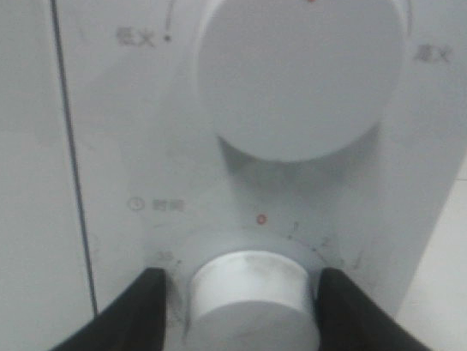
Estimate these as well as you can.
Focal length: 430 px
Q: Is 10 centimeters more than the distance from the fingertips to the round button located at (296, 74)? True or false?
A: True.
